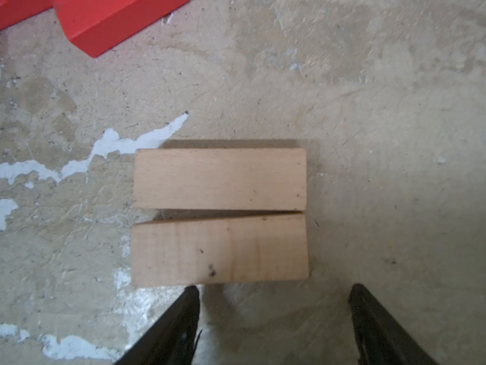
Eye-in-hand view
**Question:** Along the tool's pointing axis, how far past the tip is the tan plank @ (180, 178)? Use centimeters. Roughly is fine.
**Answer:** ~2 centimeters

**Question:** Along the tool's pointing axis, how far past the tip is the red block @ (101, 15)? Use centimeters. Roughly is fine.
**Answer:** ~6 centimeters

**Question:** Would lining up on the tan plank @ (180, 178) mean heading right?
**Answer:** no

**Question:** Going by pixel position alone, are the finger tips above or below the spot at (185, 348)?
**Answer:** above

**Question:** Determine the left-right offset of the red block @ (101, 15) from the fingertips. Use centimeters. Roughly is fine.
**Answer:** 8 centimeters left

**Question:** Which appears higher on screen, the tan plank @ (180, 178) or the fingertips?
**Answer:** the tan plank @ (180, 178)

